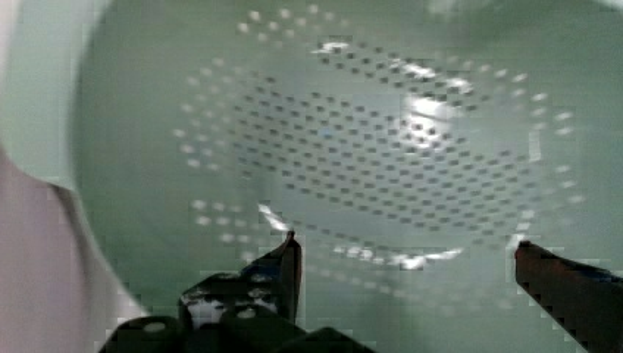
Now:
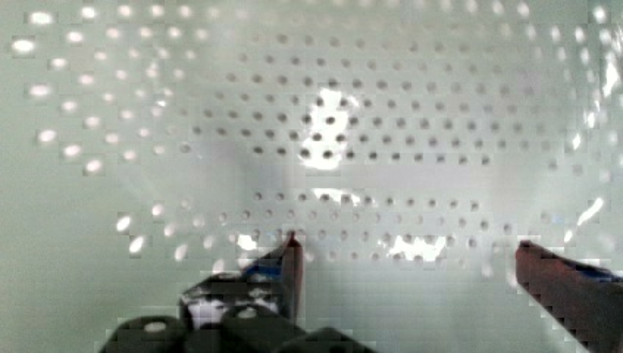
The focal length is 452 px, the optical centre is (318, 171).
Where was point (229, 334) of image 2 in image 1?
on the gripper
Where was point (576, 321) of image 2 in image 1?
on the gripper
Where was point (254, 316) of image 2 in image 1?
on the gripper
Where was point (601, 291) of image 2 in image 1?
on the gripper
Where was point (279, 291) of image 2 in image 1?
on the gripper
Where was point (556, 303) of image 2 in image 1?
on the gripper
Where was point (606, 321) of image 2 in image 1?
on the gripper
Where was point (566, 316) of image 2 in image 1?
on the gripper
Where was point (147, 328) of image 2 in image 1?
on the gripper
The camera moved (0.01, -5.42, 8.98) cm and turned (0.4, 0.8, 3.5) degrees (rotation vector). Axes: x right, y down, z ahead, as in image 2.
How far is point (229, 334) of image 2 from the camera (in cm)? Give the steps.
Match in image 1: it moves with the camera, so can't triangulate
Depth ≈ 9.9 cm
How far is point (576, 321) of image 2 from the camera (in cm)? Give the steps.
Match in image 1: it moves with the camera, so can't triangulate
Depth ≈ 13.4 cm
